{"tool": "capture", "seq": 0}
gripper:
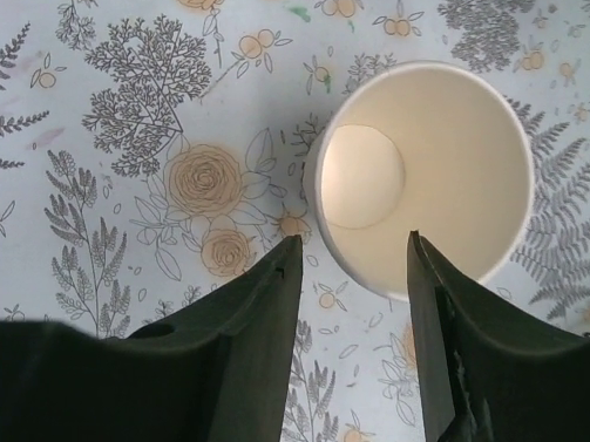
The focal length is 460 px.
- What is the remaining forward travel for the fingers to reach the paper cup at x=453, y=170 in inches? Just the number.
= 2.8
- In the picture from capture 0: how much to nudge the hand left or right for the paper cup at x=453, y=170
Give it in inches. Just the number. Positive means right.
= +1.9
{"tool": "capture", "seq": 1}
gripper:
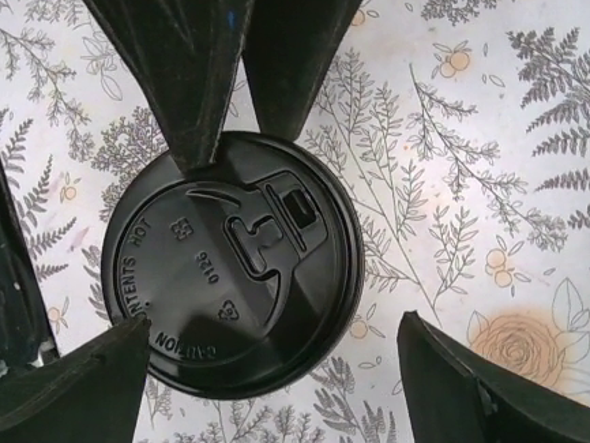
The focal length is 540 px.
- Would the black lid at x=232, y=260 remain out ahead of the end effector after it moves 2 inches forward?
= no
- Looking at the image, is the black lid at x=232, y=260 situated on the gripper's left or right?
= left
